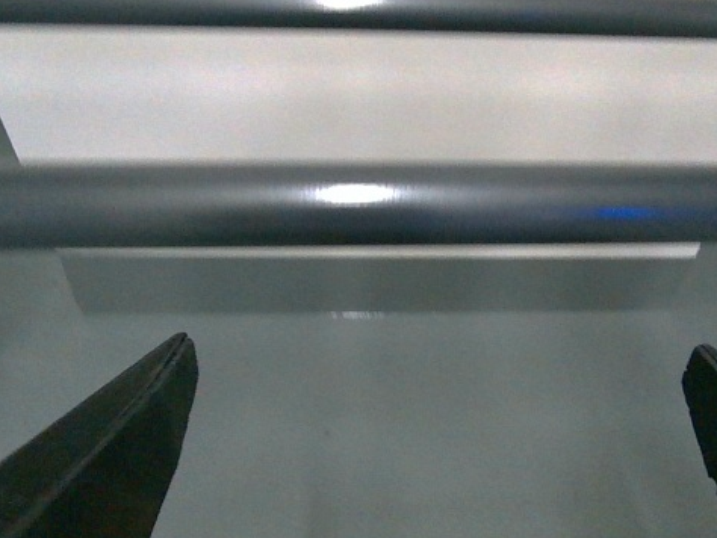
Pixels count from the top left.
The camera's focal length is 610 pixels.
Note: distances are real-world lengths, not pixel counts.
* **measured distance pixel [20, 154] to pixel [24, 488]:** 29.1 in
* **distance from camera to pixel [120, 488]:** 3.1 in
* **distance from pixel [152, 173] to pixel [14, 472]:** 4.4 in
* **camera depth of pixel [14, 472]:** 2.7 in
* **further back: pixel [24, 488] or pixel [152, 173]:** Pixel [152, 173]
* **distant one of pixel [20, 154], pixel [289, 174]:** Pixel [20, 154]
